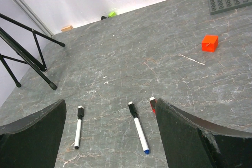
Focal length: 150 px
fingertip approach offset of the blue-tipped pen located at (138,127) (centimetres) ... 4.0
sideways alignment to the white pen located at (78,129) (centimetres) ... 8.1 left
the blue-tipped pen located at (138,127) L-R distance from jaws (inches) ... 2.0 right
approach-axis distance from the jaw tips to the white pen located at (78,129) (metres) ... 0.065
